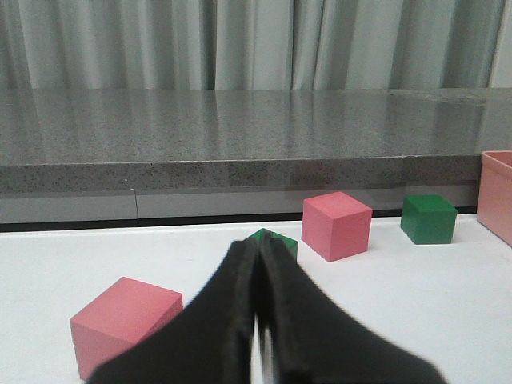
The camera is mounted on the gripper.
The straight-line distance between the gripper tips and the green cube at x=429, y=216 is forty-three centimetres.
